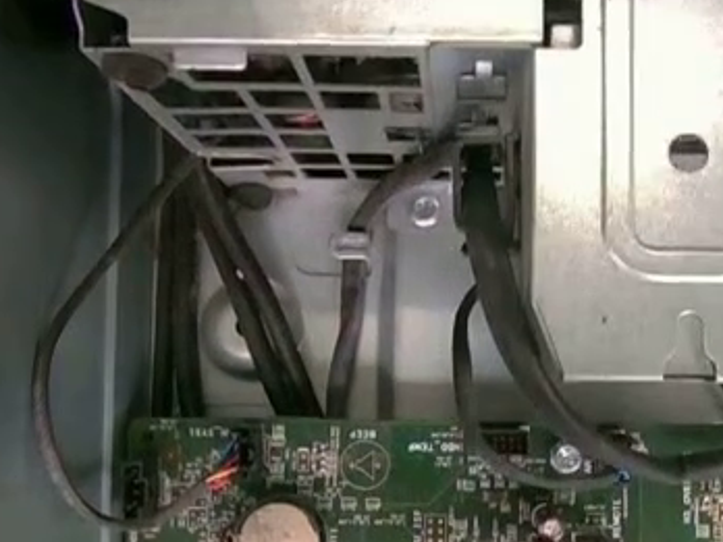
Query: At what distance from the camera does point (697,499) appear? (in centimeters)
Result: About 19cm.
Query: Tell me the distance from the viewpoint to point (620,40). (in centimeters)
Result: About 13cm.
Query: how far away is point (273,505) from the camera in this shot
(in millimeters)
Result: About 200mm.
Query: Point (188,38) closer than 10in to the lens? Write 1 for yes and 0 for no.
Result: 1
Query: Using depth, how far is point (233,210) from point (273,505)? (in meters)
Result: About 0.08m.
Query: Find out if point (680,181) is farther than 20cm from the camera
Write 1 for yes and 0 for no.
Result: 0
